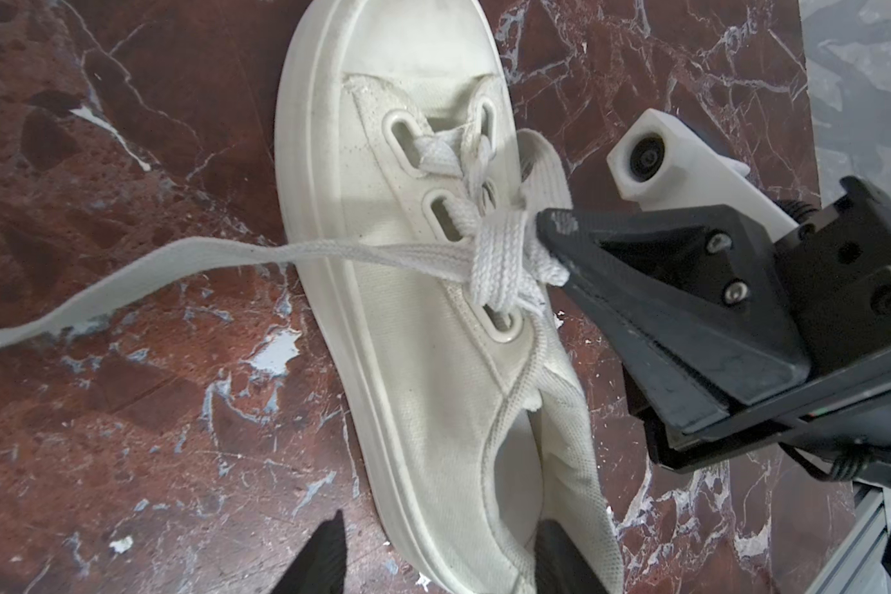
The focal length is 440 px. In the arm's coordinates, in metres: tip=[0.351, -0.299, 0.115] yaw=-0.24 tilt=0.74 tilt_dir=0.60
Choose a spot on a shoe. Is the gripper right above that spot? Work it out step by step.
Shoe: at (411, 327)
Going straight down, the gripper lands at: (306, 442)
Gap right in the picture ≈ 0.020 m
Gap up in the picture ≈ 0.045 m
Picture right, in the arm's axes = (cos(yaw), sin(yaw)) = (cos(-0.24), sin(-0.24)) = (0.971, -0.238)
Picture up, in the arm's axes = (-sin(yaw), cos(yaw)) = (0.238, 0.971)
Move = gap right × picture right + gap up × picture up = 0.020 × (0.971, -0.238) + 0.045 × (0.238, 0.971) = (0.030, 0.039) m
New position = tip + move = (0.351, -0.299) + (0.030, 0.039) = (0.381, -0.260) m
Distance to move = √(0.030² + 0.039²) = 0.049 m
Lined up (within 0.02 m)? 0.049 ≥ 0.02, so no
